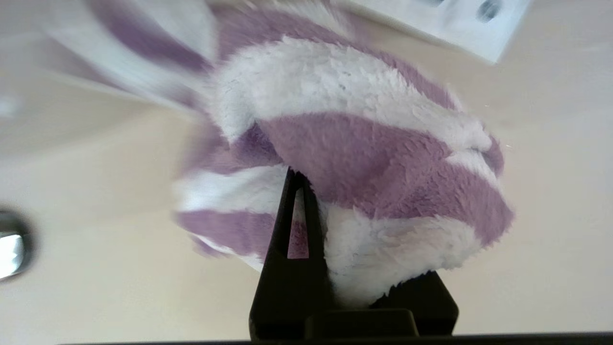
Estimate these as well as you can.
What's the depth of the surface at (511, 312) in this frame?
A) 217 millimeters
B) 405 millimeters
A

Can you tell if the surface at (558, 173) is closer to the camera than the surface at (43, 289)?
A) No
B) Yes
B

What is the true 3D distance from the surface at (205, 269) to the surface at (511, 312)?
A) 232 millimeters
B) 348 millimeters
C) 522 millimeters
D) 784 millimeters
A

